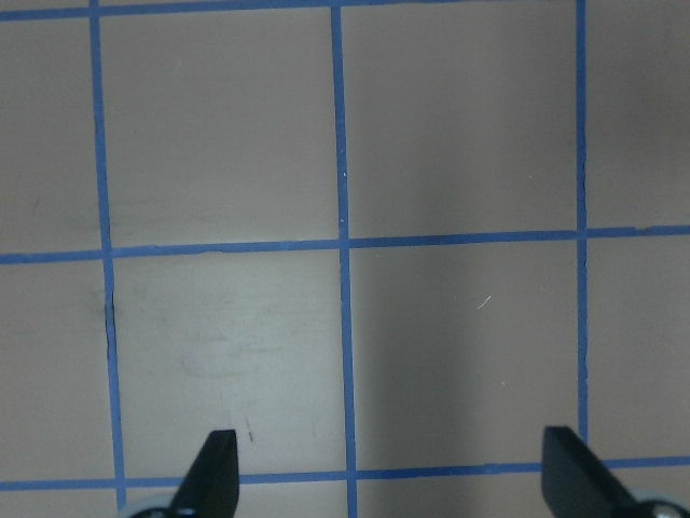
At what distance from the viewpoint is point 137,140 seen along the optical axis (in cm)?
50.0

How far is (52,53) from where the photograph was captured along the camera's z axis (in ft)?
1.626

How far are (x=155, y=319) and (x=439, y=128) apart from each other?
346 mm

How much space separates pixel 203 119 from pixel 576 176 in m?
0.379

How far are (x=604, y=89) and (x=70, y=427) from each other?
644mm

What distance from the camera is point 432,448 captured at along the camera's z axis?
1.691 feet

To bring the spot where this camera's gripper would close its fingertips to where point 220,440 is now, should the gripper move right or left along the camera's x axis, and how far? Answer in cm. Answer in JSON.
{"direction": "left", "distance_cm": 4.7}

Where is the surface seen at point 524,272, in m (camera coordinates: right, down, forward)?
(0.177, 0.015, 0.506)

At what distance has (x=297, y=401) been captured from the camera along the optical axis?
51.3 centimetres

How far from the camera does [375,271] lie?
507 millimetres

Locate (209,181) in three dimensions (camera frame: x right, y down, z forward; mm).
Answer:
(-141, -77, 502)

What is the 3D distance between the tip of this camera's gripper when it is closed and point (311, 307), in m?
0.352

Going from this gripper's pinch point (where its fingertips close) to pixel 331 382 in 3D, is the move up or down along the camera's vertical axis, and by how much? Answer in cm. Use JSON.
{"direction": "down", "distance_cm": 7.0}

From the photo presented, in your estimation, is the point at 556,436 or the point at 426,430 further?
the point at 426,430

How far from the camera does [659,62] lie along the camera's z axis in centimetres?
49.6

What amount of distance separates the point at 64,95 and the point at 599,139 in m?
0.539

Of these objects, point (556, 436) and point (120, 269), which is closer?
point (556, 436)

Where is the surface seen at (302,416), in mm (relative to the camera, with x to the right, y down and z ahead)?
(-49, 163, 514)

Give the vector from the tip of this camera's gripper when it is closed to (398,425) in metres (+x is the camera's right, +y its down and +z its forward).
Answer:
(0.038, 0.114, 0.354)

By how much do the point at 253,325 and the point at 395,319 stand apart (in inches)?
5.68

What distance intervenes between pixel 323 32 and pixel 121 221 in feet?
0.912

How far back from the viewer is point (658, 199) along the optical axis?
503mm

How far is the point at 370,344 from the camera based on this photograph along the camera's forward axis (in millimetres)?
510

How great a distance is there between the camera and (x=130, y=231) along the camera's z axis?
50.5cm
